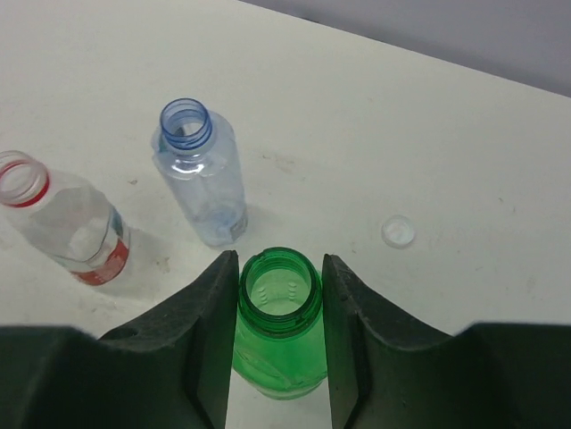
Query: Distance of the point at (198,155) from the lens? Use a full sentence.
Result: The image puts the point at (198,155) at a depth of 23.6cm.
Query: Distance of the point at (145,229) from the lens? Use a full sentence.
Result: The range from the camera to the point at (145,229) is 38.7cm.
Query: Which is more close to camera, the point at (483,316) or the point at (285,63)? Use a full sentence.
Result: In the comparison between the point at (483,316) and the point at (285,63), the closer to the camera is the point at (483,316).
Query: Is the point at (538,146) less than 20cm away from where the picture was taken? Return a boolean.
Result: false
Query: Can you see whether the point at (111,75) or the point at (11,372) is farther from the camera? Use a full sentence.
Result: Between the point at (111,75) and the point at (11,372), the object deeper in the scene is the point at (111,75).
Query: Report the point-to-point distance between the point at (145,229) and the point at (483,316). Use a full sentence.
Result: In the real scene, the point at (145,229) and the point at (483,316) are separated by 33.9cm, point to point.
